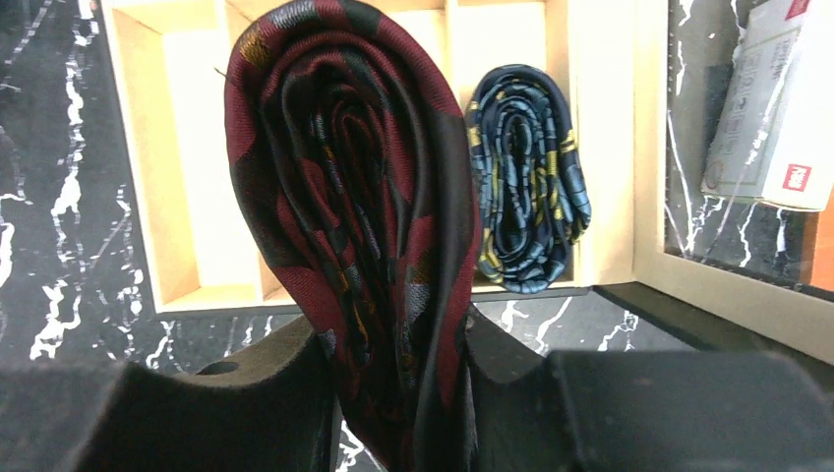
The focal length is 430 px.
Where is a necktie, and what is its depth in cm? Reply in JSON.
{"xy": [534, 204], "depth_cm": 22.5}
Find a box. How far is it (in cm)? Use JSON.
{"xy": [771, 149], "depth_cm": 21.0}
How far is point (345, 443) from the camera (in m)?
0.304
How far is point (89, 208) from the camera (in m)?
0.280
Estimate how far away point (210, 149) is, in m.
0.265
